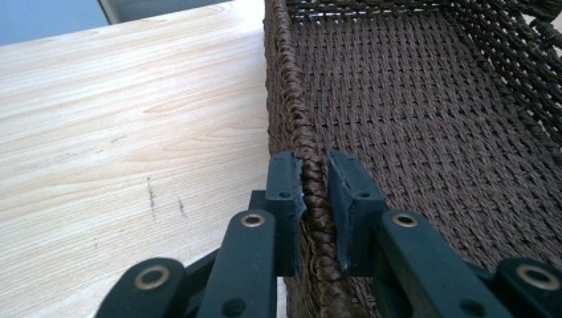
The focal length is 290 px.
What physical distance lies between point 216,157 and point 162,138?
0.057m

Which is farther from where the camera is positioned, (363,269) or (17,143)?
(17,143)

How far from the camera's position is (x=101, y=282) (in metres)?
0.192

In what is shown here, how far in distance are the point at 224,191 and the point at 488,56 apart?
311 mm

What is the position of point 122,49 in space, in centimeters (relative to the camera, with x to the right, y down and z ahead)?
(-19.3, -13.4, 34.8)

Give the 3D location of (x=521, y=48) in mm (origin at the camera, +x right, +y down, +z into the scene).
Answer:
(227, -105, 270)

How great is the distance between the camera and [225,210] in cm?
22.5

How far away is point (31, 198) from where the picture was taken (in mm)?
229

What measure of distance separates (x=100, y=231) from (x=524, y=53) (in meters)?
0.399

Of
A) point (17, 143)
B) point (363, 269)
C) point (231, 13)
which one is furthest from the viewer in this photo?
point (231, 13)

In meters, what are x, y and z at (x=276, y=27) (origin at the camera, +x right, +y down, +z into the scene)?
(-0.003, -0.091, 0.197)

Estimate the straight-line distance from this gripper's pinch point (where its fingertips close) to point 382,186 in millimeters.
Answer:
123

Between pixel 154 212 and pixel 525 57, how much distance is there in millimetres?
357

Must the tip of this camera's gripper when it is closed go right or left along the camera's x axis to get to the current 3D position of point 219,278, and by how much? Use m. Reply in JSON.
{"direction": "left", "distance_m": 0.021}

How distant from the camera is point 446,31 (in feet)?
1.112

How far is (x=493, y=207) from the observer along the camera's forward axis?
0.681 feet

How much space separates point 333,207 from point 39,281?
216 mm

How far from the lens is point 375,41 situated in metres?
0.326

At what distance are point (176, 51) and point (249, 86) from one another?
0.372 ft

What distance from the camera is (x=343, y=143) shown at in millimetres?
241

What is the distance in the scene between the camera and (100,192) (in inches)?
9.13

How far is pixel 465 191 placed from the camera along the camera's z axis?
215 mm

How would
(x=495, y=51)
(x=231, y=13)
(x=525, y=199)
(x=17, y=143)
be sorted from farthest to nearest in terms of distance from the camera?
(x=231, y=13) → (x=495, y=51) → (x=17, y=143) → (x=525, y=199)

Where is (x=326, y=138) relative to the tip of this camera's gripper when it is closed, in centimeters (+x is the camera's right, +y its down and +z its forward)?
(2.9, -2.5, 13.1)

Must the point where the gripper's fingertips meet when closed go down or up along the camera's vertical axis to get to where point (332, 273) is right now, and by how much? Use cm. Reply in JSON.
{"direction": "down", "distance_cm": 2.5}

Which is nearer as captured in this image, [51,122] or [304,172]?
[304,172]

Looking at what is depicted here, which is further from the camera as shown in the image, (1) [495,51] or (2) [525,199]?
(1) [495,51]
